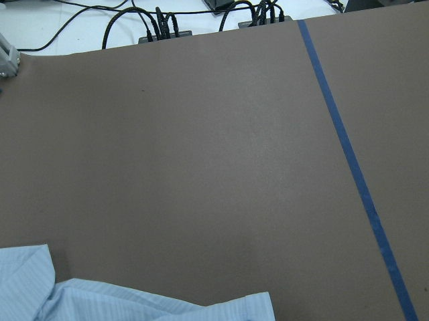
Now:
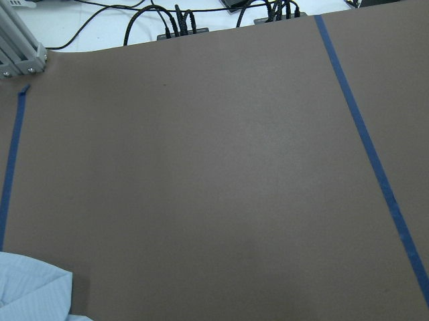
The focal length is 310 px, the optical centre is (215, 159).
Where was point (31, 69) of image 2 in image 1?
[3, 74]
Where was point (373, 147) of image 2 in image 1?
[354, 157]
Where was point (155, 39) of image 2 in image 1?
[136, 42]
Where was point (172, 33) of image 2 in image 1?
[154, 36]
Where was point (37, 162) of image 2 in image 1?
[7, 171]
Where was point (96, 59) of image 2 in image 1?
[72, 63]
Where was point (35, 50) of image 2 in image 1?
[7, 54]
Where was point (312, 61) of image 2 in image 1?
[294, 67]
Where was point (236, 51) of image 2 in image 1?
[218, 56]
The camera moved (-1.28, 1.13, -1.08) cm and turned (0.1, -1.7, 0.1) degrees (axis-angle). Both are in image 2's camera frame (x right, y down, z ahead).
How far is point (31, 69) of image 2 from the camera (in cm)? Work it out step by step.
Same point in image 1: (3, 74)
Lens distortion: small
Without the rotation = (3, 74) rotated by (-0.1, 1.7, -0.1) degrees = (16, 77)
Disparity in x = 16 − 31 = -15 px
Pixels from centre = 16 − 215 = -199 px
Depth = (focal length × move right − pixels from centre × move ahead) ÷ disparity = (310 × (-1.28) − (-199) × (-1.08)) ÷ (-15) = (-396.8 − 214.92) ÷ (-15) = -611.72 ÷ (-15) = 40.8 cm
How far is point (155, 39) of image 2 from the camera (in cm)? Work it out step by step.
Same point in image 1: (136, 42)
Lens distortion: small
Without the rotation = (136, 42) rotated by (-0.1, 1.7, -0.1) degrees = (146, 44)
Disparity in x = 146 − 155 = -9 px, too small to triangulate
Depth ≈ 57.4 cm
